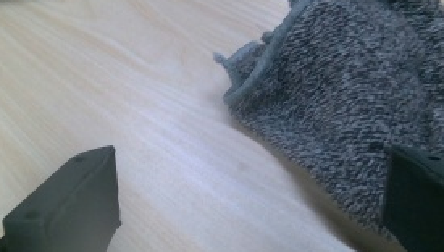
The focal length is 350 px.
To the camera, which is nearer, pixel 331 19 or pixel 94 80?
pixel 331 19

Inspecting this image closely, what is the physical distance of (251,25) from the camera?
0.761 feet

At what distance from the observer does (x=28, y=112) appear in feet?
0.711

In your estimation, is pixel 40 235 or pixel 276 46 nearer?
pixel 40 235

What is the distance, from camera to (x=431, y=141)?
133 millimetres

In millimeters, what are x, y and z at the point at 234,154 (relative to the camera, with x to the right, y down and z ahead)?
(7, 15, 181)

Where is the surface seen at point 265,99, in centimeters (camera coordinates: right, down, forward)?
(2.2, -1.3, 17.7)

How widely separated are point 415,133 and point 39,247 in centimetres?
13.5

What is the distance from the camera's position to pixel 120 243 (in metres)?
0.162

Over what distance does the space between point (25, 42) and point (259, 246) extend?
8.67 inches

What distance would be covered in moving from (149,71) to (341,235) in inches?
5.71

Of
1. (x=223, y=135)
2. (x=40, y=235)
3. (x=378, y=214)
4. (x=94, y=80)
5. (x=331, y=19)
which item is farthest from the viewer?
(x=94, y=80)

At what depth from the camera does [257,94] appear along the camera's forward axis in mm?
173

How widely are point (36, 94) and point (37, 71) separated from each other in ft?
0.068

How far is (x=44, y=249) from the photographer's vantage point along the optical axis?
0.063 m

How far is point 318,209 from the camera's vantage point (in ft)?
0.522

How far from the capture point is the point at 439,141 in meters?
0.129

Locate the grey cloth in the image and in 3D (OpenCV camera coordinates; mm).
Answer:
[394,88], at (68, -15, 140)
